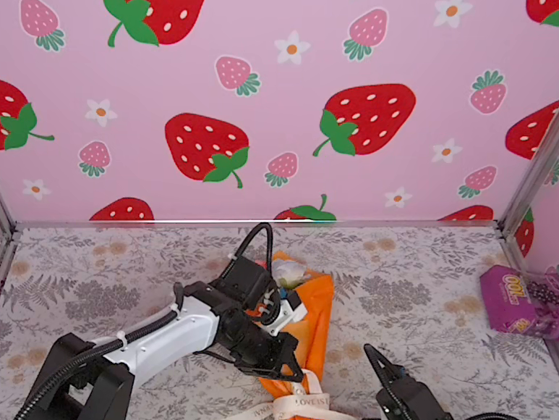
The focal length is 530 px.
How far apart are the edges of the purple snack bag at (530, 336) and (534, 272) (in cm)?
13.3
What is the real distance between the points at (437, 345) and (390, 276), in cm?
18.6
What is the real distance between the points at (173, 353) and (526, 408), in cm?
69.9
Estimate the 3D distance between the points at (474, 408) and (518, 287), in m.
0.266
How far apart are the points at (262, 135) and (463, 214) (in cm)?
53.8
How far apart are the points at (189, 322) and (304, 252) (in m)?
0.609
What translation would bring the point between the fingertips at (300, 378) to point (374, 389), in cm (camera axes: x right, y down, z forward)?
15.1, 4.0, 10.1
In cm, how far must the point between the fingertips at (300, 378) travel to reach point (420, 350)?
29.9
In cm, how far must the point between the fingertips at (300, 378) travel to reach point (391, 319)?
30.3
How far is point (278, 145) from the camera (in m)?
1.119
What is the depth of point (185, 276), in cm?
115.1
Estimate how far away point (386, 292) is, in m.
1.123
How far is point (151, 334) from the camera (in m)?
0.589
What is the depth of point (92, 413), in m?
0.508
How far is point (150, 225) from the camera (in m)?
1.270
